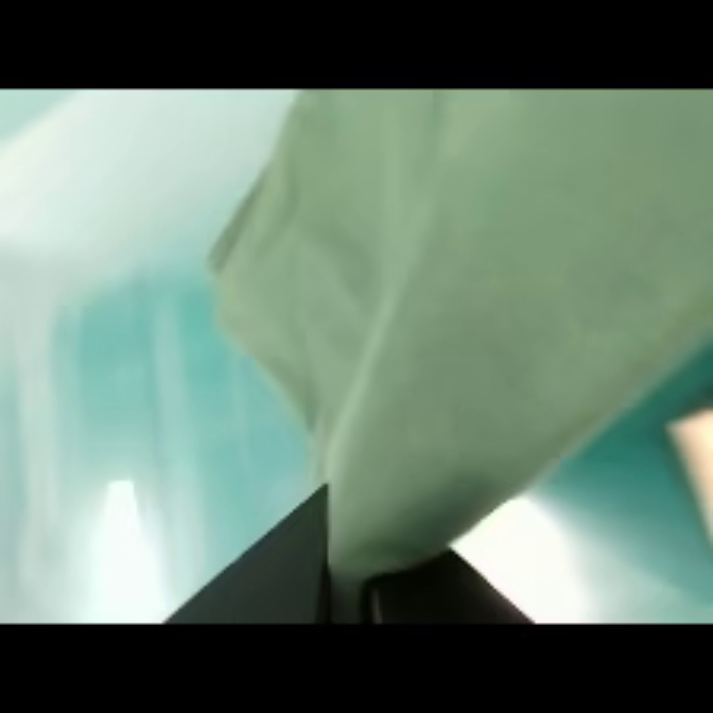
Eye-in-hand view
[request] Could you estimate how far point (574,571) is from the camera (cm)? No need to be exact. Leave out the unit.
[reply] 32
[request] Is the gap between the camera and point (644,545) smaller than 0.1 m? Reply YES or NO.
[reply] NO
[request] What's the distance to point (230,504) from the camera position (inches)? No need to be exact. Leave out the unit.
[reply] 17
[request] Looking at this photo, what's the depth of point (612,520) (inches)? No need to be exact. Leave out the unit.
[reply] 12
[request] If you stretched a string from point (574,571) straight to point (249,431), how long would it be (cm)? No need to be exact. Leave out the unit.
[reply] 20
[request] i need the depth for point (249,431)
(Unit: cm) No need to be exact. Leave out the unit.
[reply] 43
